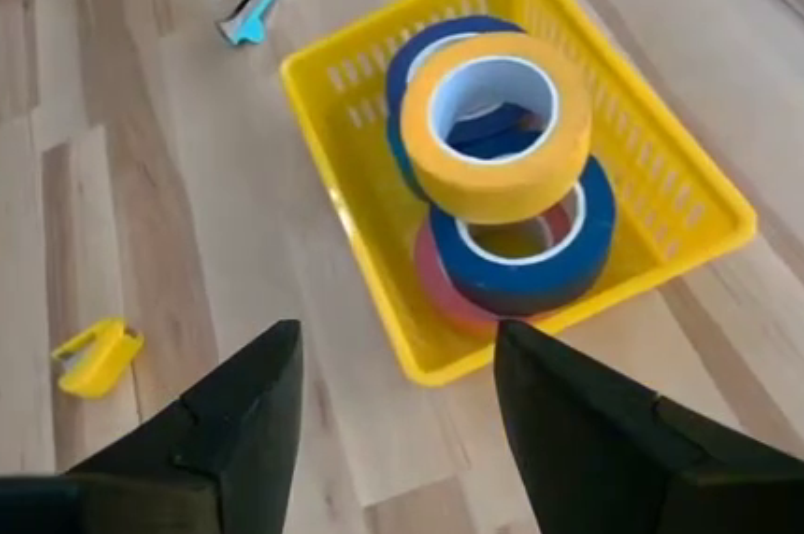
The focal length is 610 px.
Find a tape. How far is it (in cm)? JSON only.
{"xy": [498, 68], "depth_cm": 20.4}
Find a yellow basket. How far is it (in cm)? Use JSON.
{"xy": [689, 219], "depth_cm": 20.0}
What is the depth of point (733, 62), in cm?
25.9
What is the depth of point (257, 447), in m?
0.073
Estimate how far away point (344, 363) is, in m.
0.253
